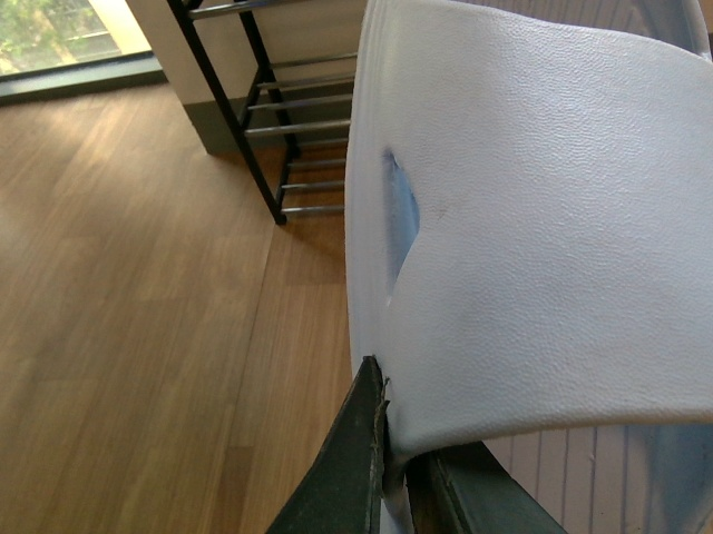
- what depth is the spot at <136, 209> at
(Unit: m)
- 0.911 m
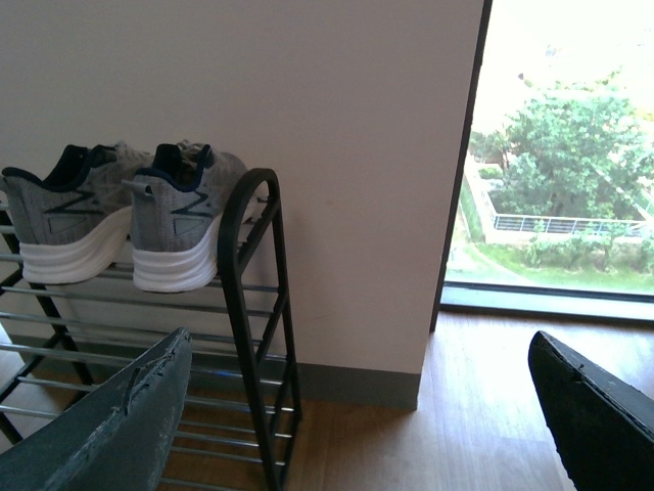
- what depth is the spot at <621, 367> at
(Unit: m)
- 1.000 m
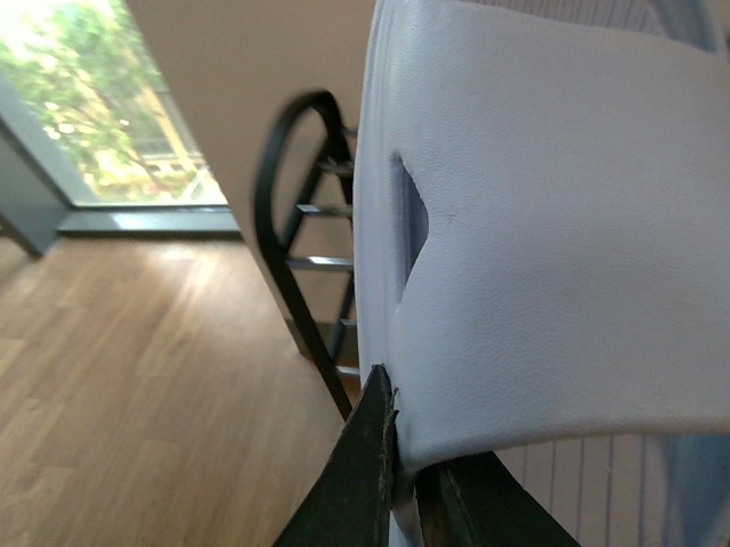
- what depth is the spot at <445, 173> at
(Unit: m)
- 0.078 m
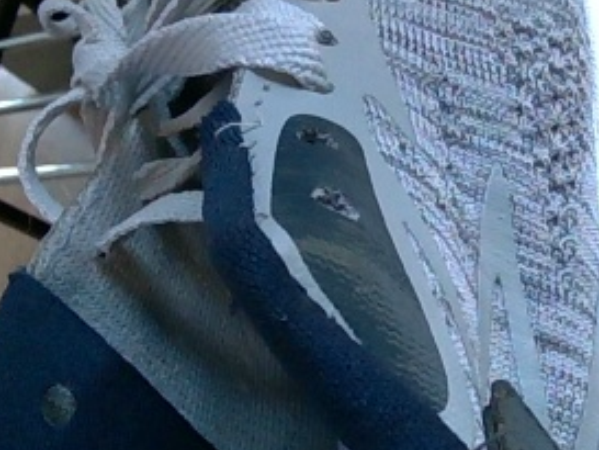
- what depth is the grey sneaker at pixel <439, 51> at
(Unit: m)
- 0.132 m
